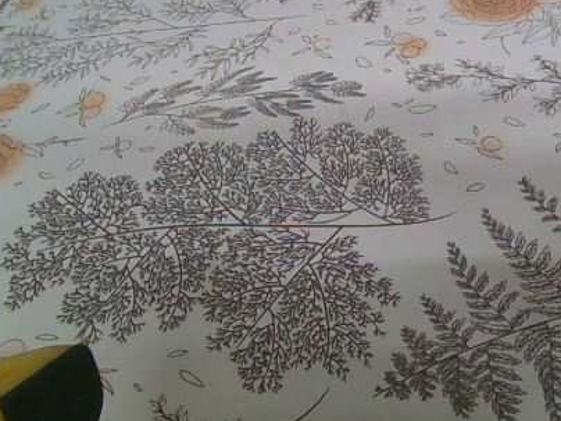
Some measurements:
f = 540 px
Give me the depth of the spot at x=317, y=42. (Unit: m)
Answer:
0.247 m
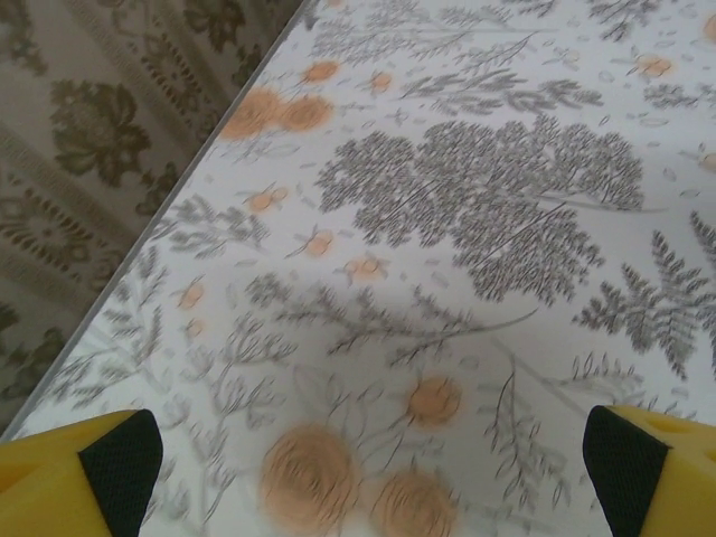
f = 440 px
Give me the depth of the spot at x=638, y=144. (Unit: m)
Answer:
0.202 m
